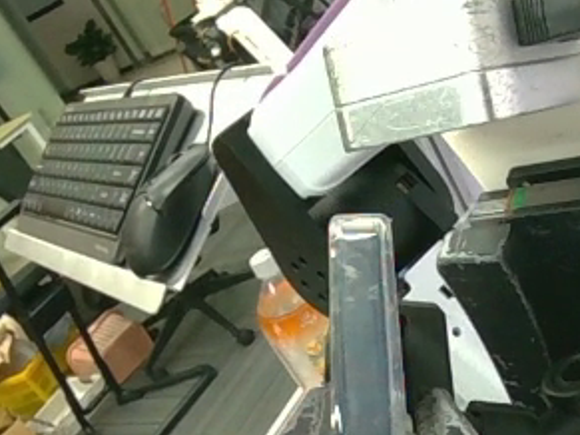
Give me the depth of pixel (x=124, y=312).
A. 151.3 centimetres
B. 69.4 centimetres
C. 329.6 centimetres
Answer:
C
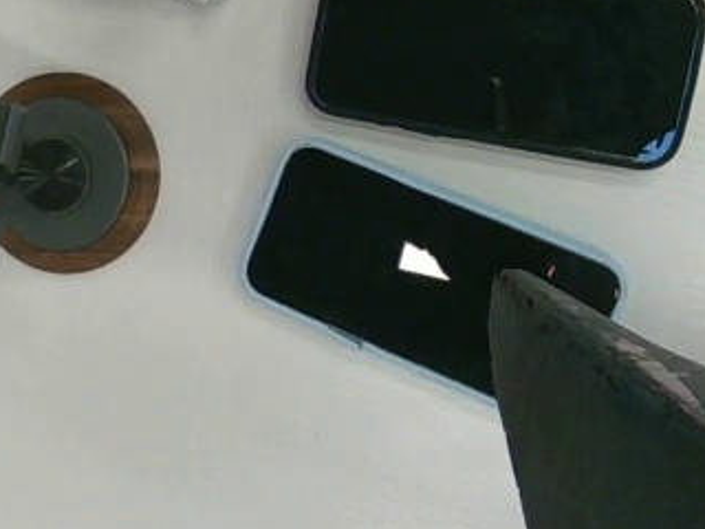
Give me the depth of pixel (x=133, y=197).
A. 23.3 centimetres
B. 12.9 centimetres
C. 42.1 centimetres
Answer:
C
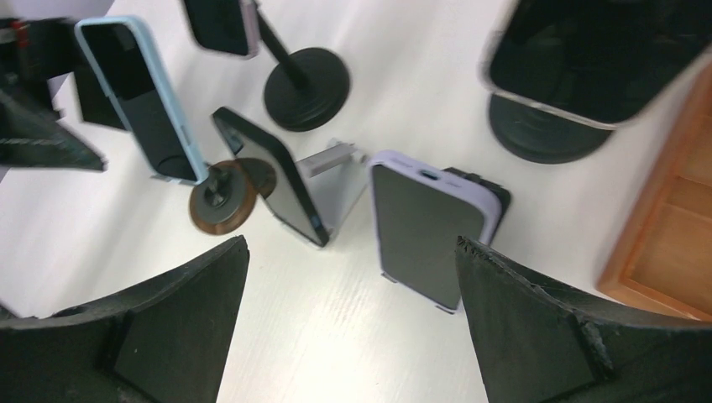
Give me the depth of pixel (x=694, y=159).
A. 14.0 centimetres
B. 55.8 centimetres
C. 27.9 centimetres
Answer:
C
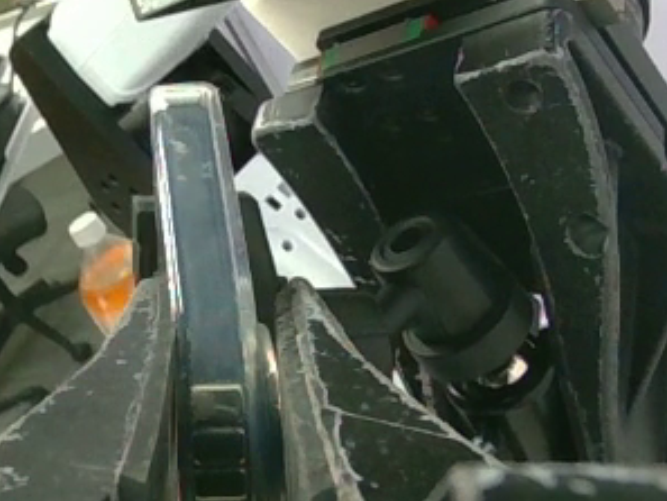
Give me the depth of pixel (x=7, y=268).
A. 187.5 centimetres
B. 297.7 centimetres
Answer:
B
